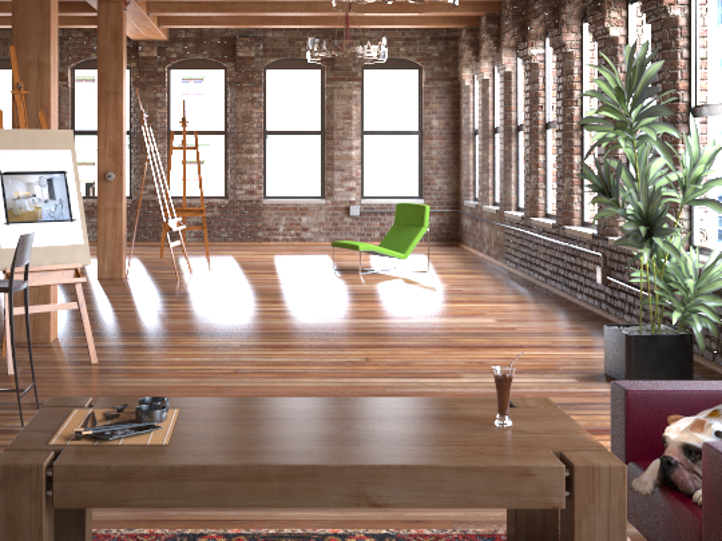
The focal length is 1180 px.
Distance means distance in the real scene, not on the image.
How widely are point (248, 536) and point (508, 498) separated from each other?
1.33m

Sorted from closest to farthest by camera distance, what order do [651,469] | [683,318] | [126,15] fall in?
[651,469] < [683,318] < [126,15]

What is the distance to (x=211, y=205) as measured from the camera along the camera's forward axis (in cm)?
1782

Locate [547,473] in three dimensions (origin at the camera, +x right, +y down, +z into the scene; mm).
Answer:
(506, 551, 3377)

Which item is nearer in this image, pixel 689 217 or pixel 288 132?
pixel 689 217

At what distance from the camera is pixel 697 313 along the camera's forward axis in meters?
8.20

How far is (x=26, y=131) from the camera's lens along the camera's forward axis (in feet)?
25.5

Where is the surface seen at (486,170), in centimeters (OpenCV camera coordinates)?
(168, -136, 1612)

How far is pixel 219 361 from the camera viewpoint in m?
8.02

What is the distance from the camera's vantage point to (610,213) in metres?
7.51

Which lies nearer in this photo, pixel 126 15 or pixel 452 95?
pixel 126 15

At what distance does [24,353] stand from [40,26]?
93.5 inches

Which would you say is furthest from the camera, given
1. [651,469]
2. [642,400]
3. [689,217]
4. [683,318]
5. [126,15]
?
[126,15]

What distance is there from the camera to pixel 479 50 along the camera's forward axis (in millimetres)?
15974

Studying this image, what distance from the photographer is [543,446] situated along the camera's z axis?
3.58m

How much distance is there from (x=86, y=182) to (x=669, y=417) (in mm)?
14955

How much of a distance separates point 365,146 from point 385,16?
271 centimetres

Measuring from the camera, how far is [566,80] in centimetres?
1168

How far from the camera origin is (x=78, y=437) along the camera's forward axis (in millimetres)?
3507

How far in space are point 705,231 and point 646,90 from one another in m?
1.81

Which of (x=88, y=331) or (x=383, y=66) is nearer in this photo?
(x=88, y=331)

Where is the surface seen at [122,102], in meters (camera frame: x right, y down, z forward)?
(-2.63, -1.85, 12.82)

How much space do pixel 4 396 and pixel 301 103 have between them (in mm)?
11682
